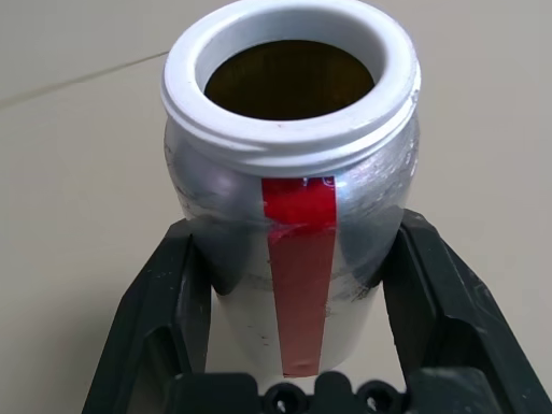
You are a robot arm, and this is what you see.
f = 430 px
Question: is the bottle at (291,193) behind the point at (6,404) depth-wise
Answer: No.

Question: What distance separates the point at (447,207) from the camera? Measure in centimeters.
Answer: It's roughly 22.5 cm from the lens.

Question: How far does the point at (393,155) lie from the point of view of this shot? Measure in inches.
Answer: The point at (393,155) sits about 2.9 in away.

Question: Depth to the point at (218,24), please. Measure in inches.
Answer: I'd say 3.3 in.

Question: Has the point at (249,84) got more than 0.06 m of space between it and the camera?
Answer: Yes.

